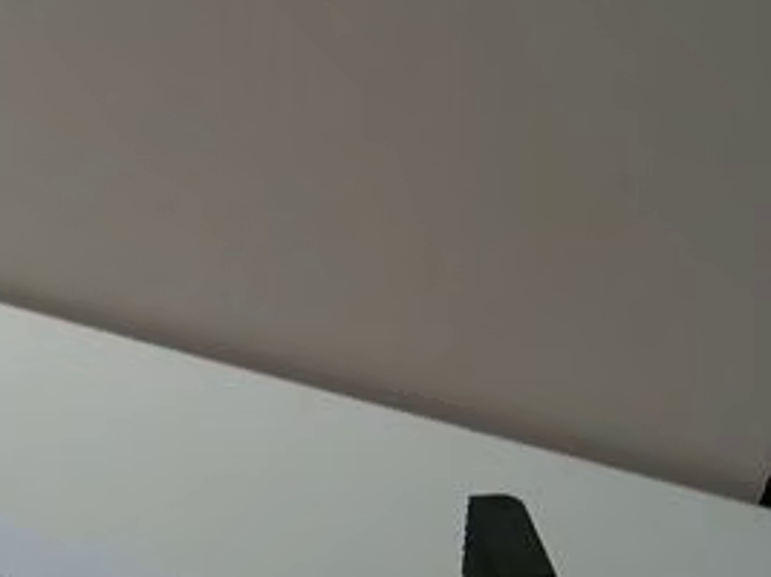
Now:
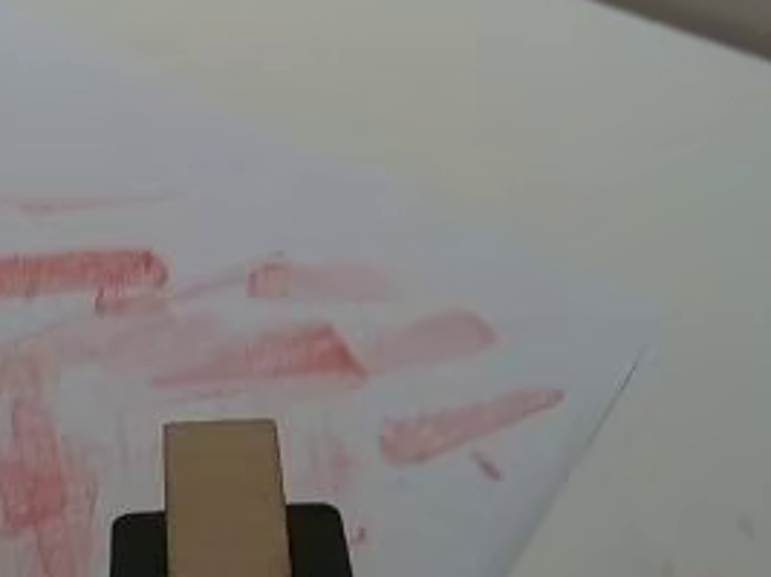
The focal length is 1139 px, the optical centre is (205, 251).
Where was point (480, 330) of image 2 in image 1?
out of view
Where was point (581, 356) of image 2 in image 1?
out of view
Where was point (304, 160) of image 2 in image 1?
out of view
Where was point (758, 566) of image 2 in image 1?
out of view
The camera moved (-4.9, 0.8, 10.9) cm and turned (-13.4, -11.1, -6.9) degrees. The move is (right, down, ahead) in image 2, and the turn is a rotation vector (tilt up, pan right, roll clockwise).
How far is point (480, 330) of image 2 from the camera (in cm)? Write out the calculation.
Same point in image 1: out of view, so can't triangulate
Depth ≈ 24.7 cm
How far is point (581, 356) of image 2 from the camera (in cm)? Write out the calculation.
Same point in image 1: out of view, so can't triangulate
Depth ≈ 24.3 cm
